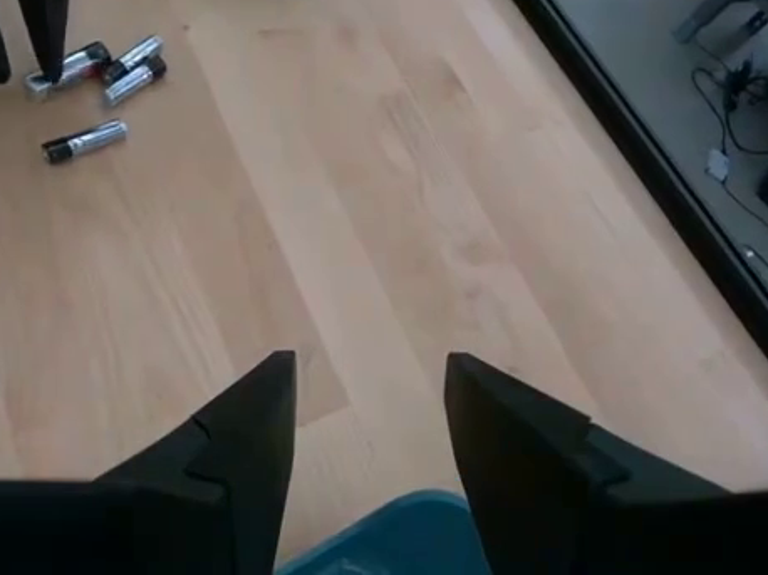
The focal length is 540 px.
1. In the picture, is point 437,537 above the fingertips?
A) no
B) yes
A
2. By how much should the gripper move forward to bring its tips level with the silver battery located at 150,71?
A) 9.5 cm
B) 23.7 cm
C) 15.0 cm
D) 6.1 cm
B
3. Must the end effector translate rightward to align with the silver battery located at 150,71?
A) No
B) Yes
A
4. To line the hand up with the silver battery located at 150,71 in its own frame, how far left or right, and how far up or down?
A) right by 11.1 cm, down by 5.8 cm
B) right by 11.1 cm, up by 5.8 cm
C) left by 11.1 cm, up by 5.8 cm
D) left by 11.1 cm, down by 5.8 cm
C
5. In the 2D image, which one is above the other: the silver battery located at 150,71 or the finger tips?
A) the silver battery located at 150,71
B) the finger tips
A
